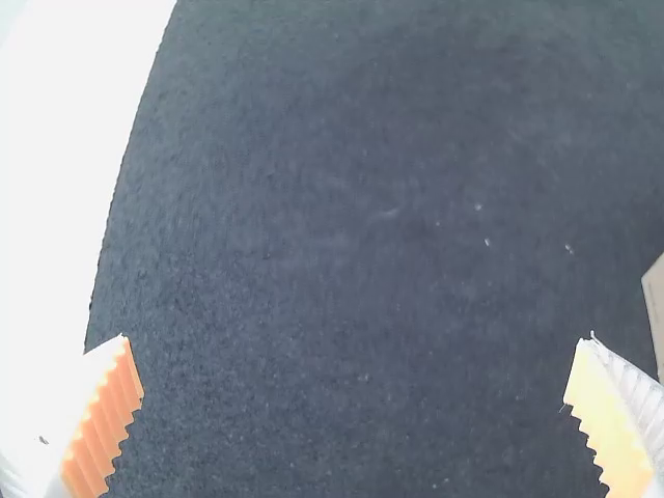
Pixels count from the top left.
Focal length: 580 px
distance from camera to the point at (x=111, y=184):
18 inches
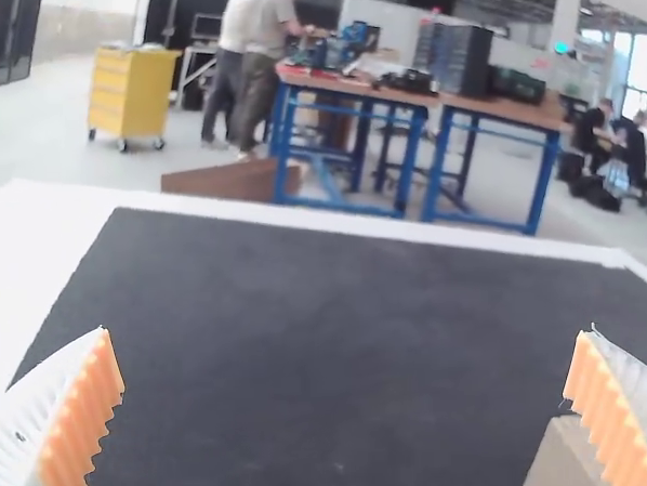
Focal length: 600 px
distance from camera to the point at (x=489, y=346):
27 inches
